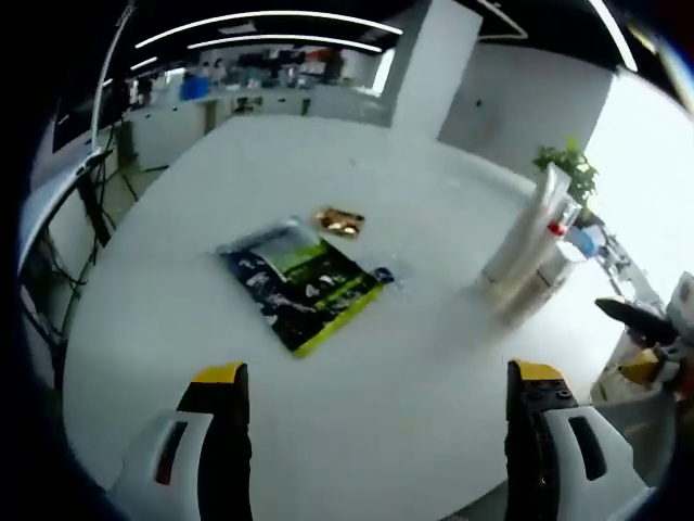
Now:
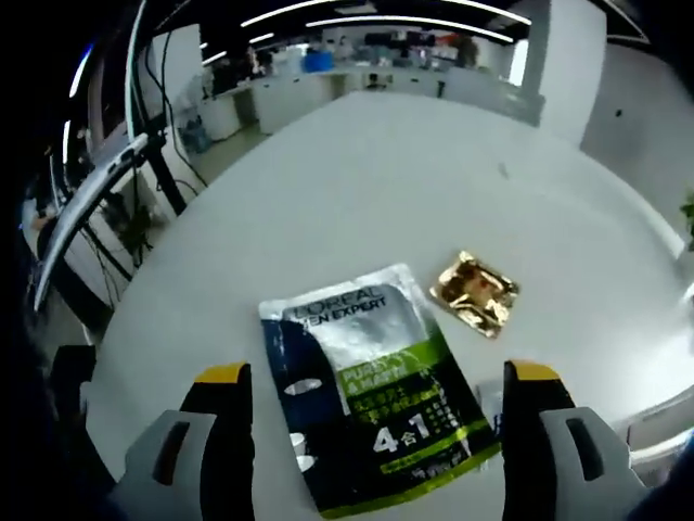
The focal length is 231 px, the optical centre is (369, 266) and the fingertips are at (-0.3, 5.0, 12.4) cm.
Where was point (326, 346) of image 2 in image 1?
[263, 255]
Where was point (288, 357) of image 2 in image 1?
[244, 267]
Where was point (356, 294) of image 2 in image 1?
[272, 230]
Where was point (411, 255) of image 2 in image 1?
[295, 211]
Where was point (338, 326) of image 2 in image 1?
[266, 244]
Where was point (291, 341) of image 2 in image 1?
[241, 258]
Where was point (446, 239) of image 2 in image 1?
[315, 203]
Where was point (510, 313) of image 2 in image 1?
[362, 229]
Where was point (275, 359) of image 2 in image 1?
[235, 270]
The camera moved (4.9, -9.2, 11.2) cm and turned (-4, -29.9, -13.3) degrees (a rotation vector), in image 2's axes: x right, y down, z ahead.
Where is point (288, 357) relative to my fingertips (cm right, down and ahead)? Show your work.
Match in image 1: (244, 267)
Lens distortion: too large to triangulate
Depth by eye: about 13.5 cm
Right of the camera: about -5.2 cm
Down from the camera: about 5.9 cm
Offset = (right, down, depth) - fingertips = (-5.2, 5.9, 13.5) - (-0.3, 5.0, 12.4) = (-4.9, 0.9, 1.1) cm
Between the fingers? maybe
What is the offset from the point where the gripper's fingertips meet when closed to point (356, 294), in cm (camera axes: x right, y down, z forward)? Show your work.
Match in image 1: (272, 230)
Lens distortion: small
Corrected for the turn = (272, 230) rotated by (4, 29.9, 13.3) degrees = (409, 209)
Shift in y = 209 - 294 = -85 px
Pixels from centre = 209 - 266 = -57 px
Depth = (focal length * move down - pixels from centre * move ahead) / shift = (231 * (-9.2) - (-57) * 11.2) / (-85) = (-2125.2 - (-638.4)) / (-85) = -1486.8 / (-85) = 17.5 cm
Right of the camera = (x - centre x) * depth / focal length = (356 - 369) * 17.5 / 231 = -1.0 cm
Down from the camera = (y - centre y) * depth / focal length = (294 - 266) * 17.5 / 231 = 2.1 cm
Offset = (right, down, depth) - fingertips = (-1.0, 2.1, 17.5) - (-0.3, 5.0, 12.4) = (-0.7, -2.9, 5.1) cm
Between the fingers? no
